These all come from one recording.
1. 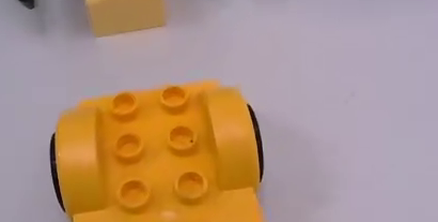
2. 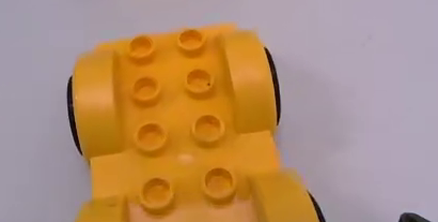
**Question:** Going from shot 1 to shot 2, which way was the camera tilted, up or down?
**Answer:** Down

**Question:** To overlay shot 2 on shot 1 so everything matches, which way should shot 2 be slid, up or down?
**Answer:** Down

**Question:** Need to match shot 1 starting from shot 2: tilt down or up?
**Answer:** Up

